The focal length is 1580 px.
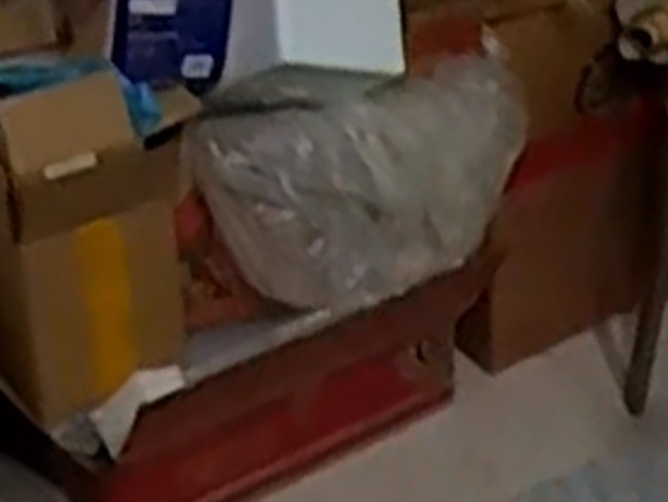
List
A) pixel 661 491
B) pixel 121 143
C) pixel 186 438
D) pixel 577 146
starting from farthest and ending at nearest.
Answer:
pixel 577 146 → pixel 186 438 → pixel 121 143 → pixel 661 491

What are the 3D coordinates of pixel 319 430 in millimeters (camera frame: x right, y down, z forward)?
(-20, 243, 2148)

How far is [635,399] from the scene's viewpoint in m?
2.13

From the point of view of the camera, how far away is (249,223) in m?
1.87

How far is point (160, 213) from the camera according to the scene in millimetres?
1819

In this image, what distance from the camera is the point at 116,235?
1.80 m

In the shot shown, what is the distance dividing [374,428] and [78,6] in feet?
2.55

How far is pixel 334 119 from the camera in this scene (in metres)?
1.90

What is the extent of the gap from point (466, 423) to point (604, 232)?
34.2 centimetres

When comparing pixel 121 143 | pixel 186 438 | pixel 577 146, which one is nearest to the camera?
pixel 121 143

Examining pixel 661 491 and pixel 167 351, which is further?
pixel 167 351

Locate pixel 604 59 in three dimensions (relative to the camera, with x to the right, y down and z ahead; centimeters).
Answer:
(36.6, -26.0, 216.1)

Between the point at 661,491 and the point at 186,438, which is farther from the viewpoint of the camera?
the point at 186,438

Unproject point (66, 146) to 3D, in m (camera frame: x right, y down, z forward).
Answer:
(-0.289, -0.113, 1.697)

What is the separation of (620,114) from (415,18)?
0.38m

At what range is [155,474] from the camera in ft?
6.48

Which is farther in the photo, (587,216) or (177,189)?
(587,216)

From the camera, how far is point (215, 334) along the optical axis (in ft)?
6.80

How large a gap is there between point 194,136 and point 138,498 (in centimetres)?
47.7

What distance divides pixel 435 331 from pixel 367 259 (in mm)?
295

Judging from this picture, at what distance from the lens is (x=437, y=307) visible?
2119 mm

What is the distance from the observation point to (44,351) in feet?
5.91

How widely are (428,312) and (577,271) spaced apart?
29.7 cm
